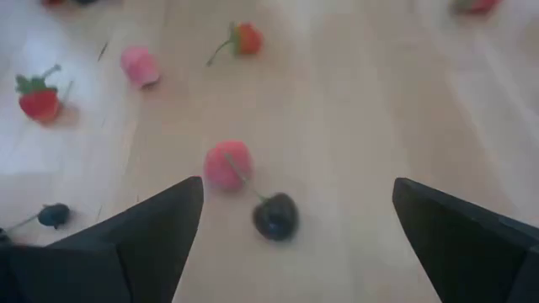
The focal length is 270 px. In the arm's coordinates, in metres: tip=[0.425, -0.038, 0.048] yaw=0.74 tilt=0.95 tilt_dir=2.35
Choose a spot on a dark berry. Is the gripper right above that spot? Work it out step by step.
Dark berry: pixel (275, 215)
Where the gripper would land: (294, 233)
Gap right in the image ≈ -0.010 m
Gap up in the image ≈ 0.007 m
Image right, in the arm's axes = (cos(yaw), sin(yaw)) = (cos(0.74), sin(0.74)) = (0.738, 0.674)
Image up, in the arm's axes = (-sin(yaw), cos(yaw)) = (-0.674, 0.738)
Move = gap right × image right + gap up × image up = -0.010 × (0.738, 0.674) + 0.007 × (-0.674, 0.738) = (-0.012, -0.002) m
Target = tip + move = (0.425, -0.038) + (-0.012, -0.002) = (0.413, -0.040) m
Length of the move = √((-0.012)² + (-0.002)²) = 0.012 m
Lined up (within 0.02 m)? 0.012 < 0.02, so yes
